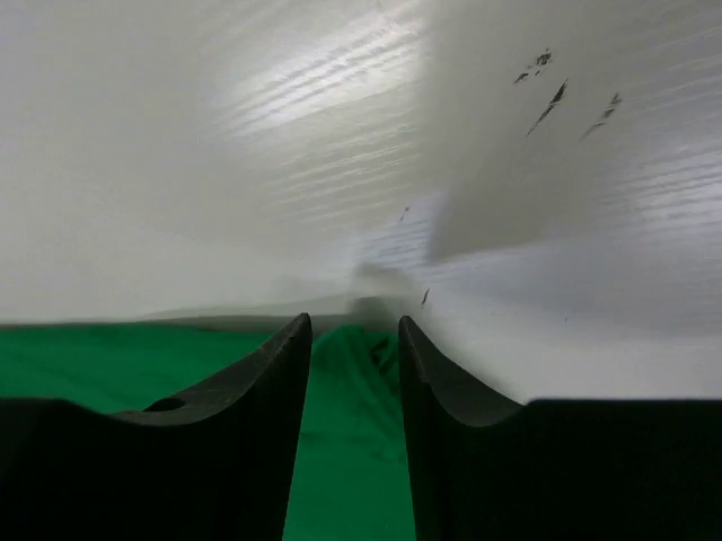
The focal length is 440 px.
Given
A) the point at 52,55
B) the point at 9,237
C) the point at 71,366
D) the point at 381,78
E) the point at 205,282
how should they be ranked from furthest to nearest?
the point at 71,366, the point at 9,237, the point at 205,282, the point at 52,55, the point at 381,78

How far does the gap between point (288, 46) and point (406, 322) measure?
3.56 inches

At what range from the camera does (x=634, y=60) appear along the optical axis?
108 millimetres

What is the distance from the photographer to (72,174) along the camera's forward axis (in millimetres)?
187

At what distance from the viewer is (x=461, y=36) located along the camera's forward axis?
0.116 metres

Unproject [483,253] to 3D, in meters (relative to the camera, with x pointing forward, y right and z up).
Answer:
(0.151, 0.038, 0.005)

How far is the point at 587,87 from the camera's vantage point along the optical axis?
114 mm

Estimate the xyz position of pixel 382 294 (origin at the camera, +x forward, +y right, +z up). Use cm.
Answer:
(17.5, 0.5, -1.1)

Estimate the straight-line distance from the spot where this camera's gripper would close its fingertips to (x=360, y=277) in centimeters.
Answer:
2.8

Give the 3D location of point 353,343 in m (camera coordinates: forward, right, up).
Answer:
(0.181, -0.007, -0.031)

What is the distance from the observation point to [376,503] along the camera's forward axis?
0.805 feet

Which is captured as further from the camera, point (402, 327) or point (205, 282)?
point (205, 282)

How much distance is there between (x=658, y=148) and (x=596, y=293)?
0.050m

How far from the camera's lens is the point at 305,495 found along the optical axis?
25.9 centimetres

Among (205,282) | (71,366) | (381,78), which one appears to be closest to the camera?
(381,78)

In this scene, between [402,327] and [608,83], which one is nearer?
[608,83]

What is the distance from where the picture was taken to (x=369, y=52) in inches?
4.92

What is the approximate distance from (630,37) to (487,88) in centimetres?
3.5

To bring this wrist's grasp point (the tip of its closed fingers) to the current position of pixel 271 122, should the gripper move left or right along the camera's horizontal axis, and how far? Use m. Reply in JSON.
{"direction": "left", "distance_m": 0.027}

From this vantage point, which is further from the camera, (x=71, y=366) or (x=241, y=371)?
(x=71, y=366)

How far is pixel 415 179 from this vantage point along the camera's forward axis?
0.143 m

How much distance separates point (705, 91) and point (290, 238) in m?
0.135

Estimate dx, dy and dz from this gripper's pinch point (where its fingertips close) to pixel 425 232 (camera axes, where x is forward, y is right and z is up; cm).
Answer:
(0.4, 2.5, 3.1)

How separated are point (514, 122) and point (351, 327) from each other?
100 millimetres

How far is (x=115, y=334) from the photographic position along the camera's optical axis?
0.802 feet

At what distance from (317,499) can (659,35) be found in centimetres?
26.6

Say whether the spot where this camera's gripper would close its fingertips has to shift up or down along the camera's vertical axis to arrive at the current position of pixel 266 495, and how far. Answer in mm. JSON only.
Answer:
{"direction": "down", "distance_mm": 28}
